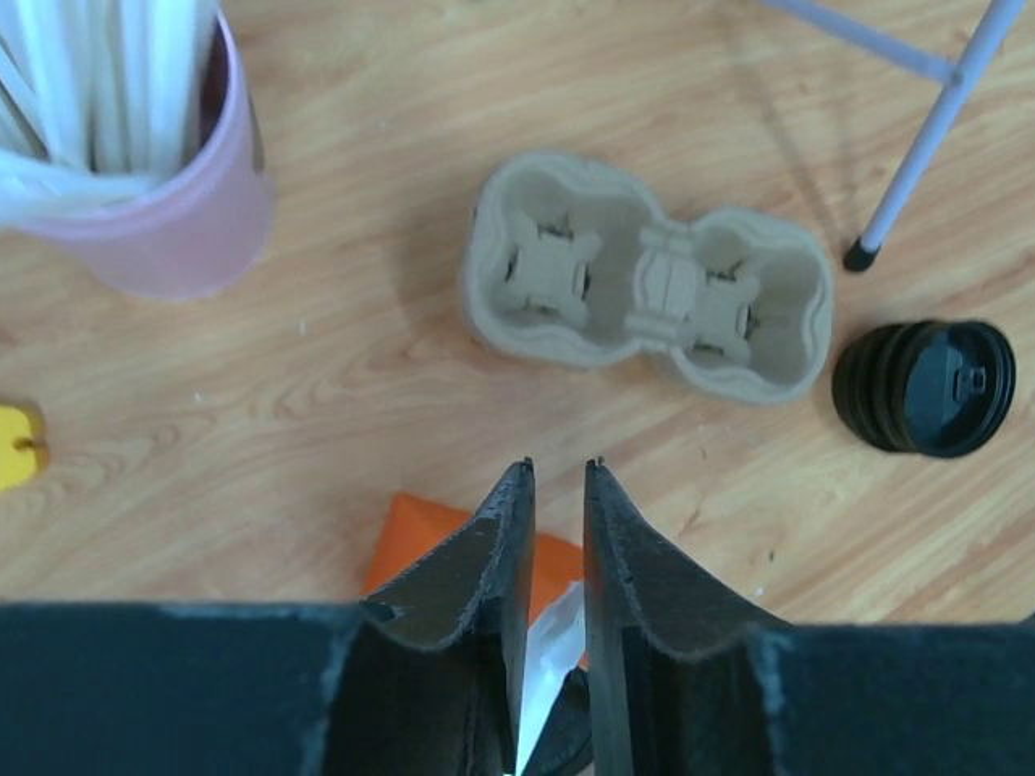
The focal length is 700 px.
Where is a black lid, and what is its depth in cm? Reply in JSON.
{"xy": [959, 379], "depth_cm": 45.6}
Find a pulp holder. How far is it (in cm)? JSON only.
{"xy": [597, 282], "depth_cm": 39.6}
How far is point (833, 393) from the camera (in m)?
0.490
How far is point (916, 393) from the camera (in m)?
0.440
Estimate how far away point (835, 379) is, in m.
0.487
